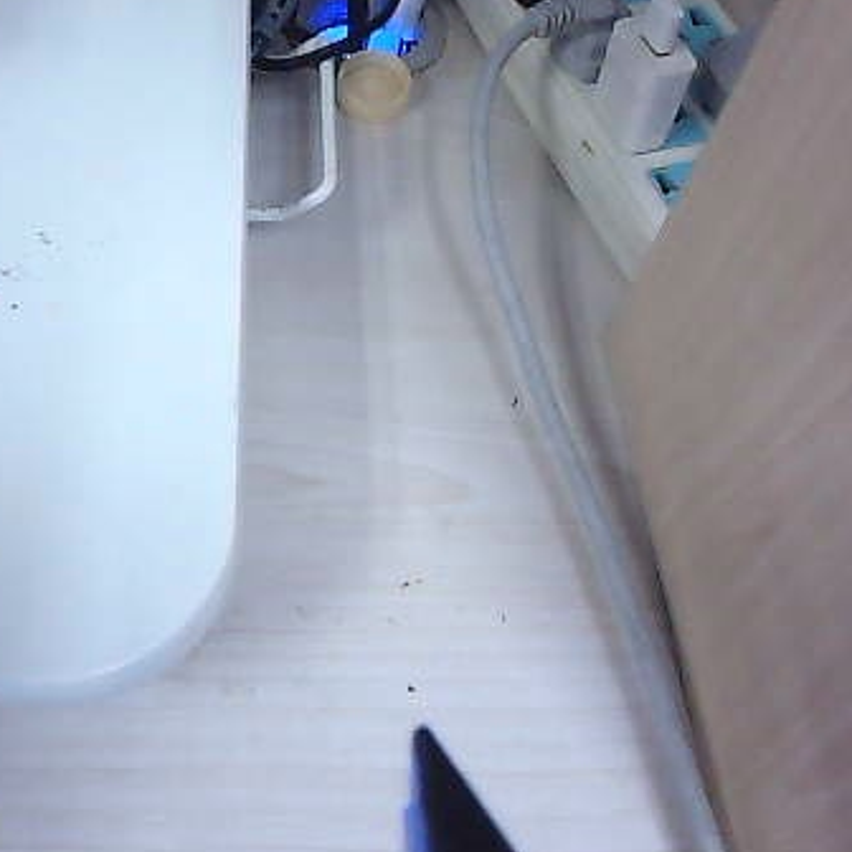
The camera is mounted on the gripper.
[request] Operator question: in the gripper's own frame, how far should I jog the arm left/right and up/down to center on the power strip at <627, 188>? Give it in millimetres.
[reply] It's 127 millimetres to the right and 114 millimetres down.
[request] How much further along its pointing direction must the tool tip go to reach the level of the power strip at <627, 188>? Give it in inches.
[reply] Approximately 13 inches.
